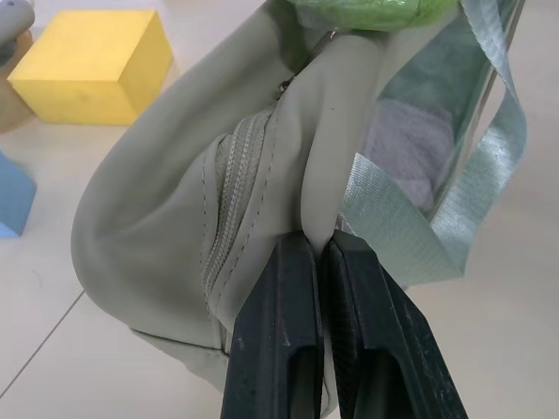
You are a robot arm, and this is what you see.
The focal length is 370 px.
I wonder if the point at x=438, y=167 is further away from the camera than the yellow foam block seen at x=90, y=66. no
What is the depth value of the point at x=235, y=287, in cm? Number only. 9.6
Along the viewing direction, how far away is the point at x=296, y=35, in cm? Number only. 11.5
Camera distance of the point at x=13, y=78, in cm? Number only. 29.2
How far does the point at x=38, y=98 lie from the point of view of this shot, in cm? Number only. 30.4
